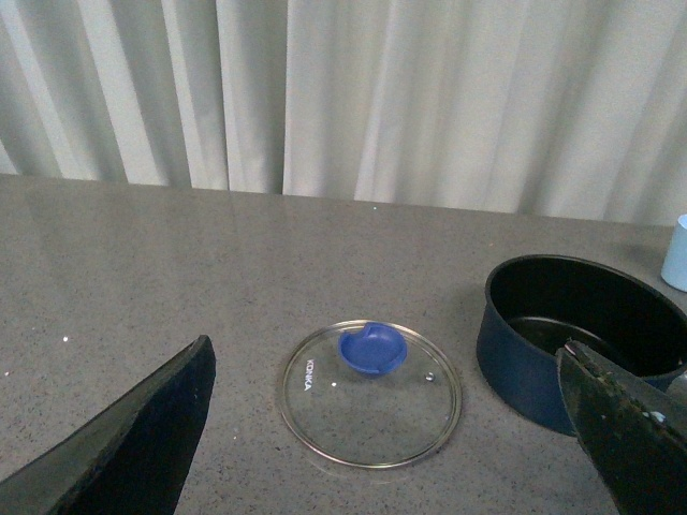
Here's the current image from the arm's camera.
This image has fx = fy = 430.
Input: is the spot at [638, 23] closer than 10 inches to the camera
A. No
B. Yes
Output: A. No
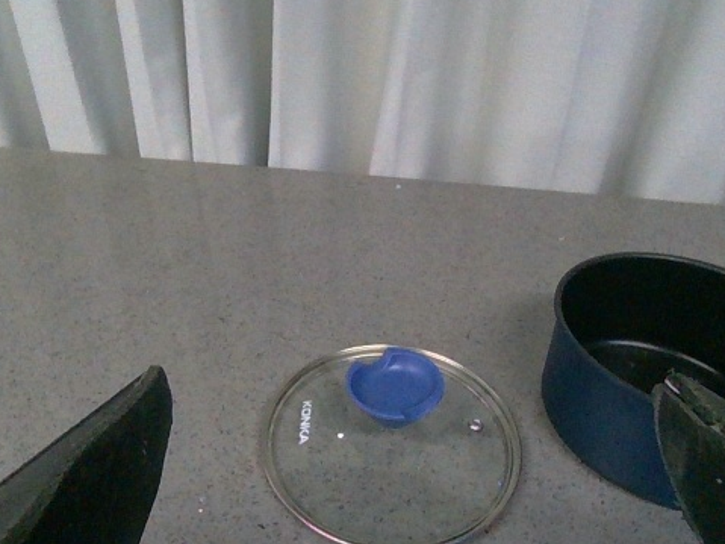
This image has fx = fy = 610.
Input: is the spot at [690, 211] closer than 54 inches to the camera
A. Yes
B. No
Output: A. Yes
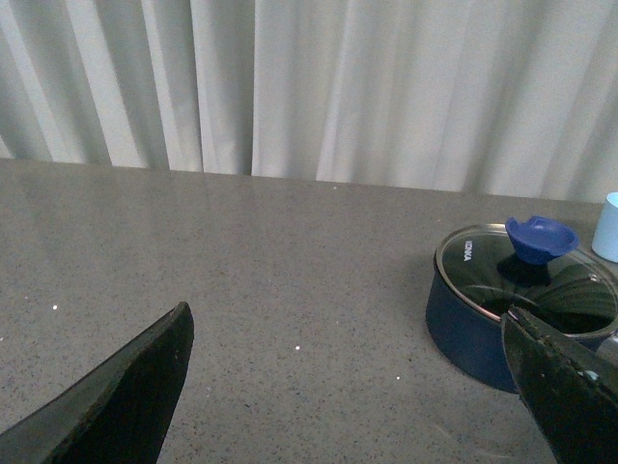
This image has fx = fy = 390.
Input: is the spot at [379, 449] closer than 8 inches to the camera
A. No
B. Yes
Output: A. No
